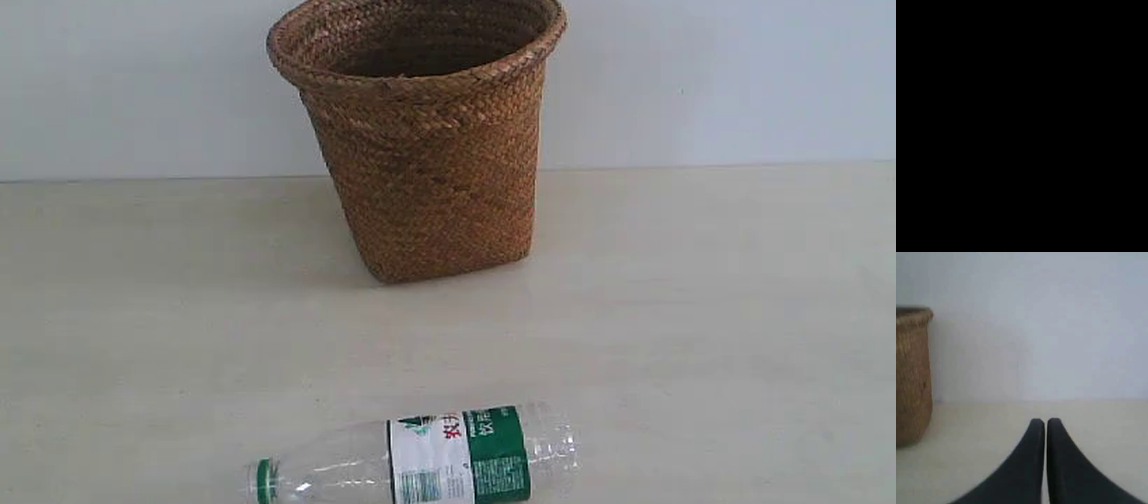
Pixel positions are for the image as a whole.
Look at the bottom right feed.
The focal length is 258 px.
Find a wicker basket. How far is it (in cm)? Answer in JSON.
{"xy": [903, 378], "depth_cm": 46.6}
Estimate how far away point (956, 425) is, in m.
0.58
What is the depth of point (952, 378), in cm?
65.3
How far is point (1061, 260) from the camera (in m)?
0.56
